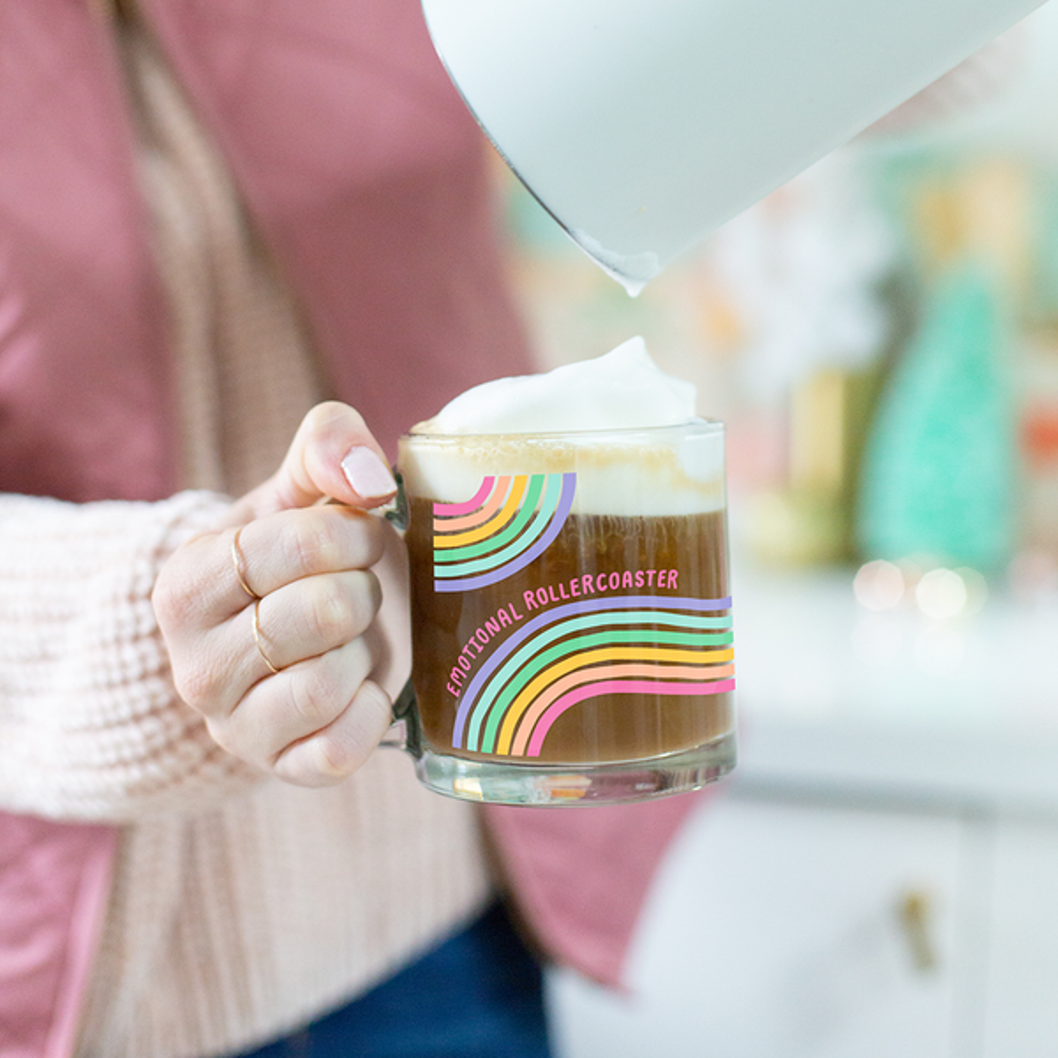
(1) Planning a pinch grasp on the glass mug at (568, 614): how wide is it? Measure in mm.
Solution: 84 mm, roughly.
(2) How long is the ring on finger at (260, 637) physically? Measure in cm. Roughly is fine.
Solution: Best guess, 2 cm.
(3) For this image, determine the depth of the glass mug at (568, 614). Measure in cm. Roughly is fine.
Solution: Depth: 45 cm.
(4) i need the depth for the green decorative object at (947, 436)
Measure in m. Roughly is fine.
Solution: Its depth is about 1.07 m.
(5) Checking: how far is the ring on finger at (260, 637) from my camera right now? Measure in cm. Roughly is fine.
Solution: It's about 45 cm away.
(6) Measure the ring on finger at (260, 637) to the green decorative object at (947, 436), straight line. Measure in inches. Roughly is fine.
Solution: 28 in or so.
